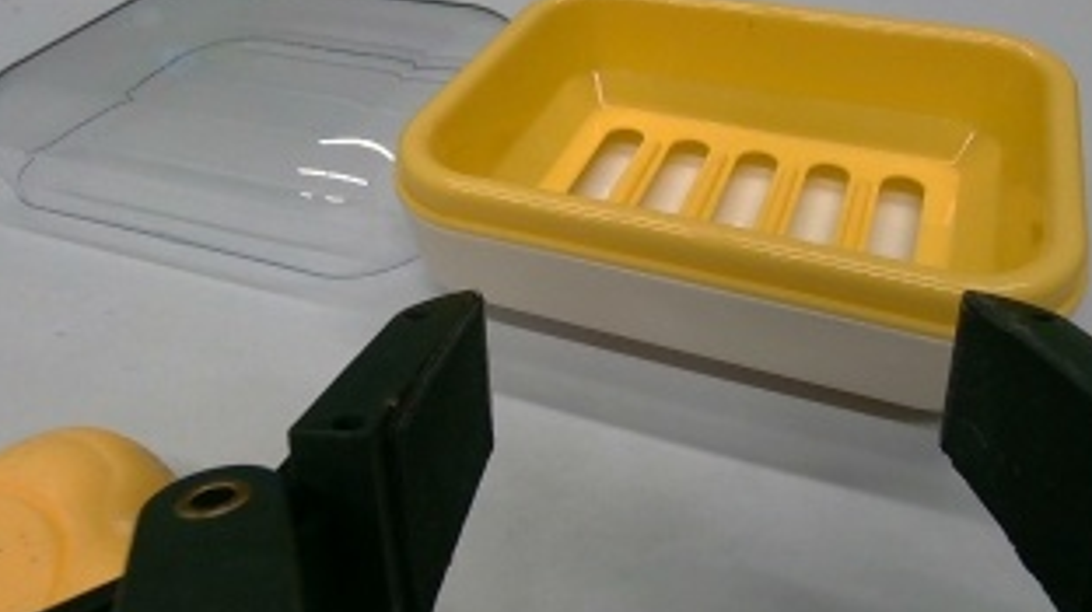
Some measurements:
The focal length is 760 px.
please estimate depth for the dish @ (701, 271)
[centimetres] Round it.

Maybe 13 centimetres.

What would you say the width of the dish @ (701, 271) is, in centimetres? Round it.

13 centimetres or so.

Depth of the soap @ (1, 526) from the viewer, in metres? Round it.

That's 0.10 metres.

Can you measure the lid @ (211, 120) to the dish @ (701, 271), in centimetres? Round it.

Straight line: 18 centimetres.

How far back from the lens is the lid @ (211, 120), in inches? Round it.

Roughly 9 inches.

